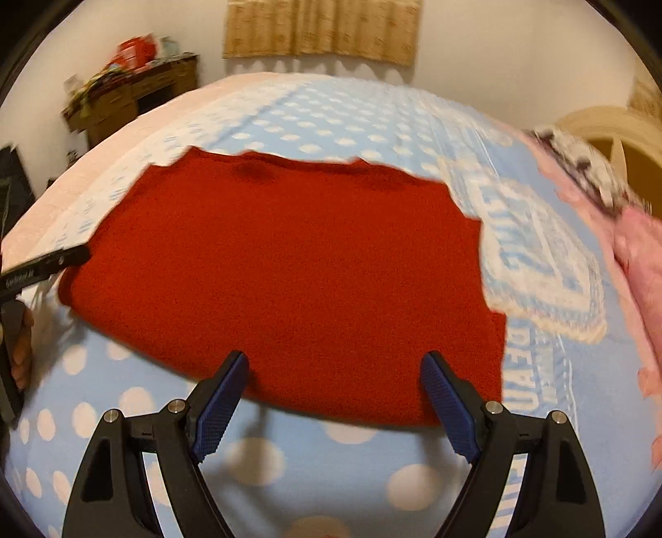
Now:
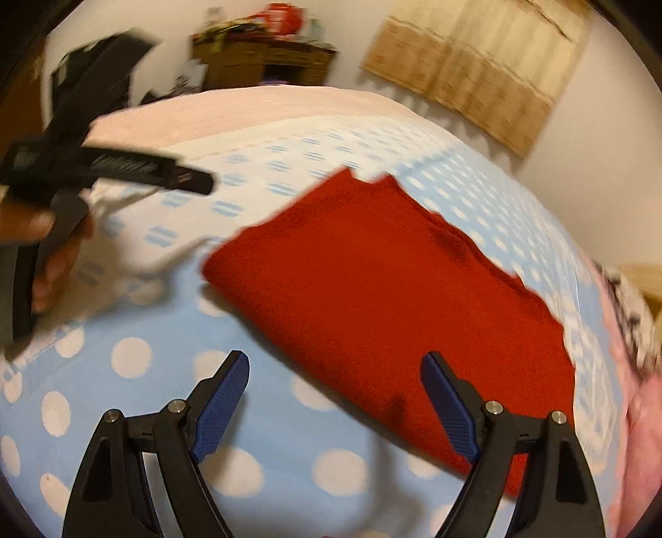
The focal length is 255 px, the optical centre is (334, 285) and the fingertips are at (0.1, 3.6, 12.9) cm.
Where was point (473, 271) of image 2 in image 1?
[281, 181]
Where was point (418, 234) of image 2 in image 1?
[220, 179]
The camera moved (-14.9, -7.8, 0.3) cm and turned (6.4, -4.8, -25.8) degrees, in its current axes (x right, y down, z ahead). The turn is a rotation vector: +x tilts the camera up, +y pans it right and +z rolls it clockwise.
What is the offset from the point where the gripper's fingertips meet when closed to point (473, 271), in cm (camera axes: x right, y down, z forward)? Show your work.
In image 1: (281, 181)
Lens distortion: too large to triangulate
Estimated depth: about 26.0 cm
Right of the camera: about 15.9 cm
Down from the camera: about -1.6 cm
Offset = (right, down, depth) - fingertips = (15.9, -1.6, 26.0) - (0.1, 3.6, 12.9) = (15.8, -5.2, 13.1) cm
Between the fingers? no
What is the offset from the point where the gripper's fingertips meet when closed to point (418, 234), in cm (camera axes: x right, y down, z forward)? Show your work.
In image 1: (220, 179)
Lens distortion: too large to triangulate
Estimated depth: about 26.3 cm
Right of the camera: about 9.1 cm
Down from the camera: about -5.6 cm
Offset = (right, down, depth) - fingertips = (9.1, -5.6, 26.3) - (0.1, 3.6, 12.9) = (9.0, -9.2, 13.4) cm
Between the fingers? no
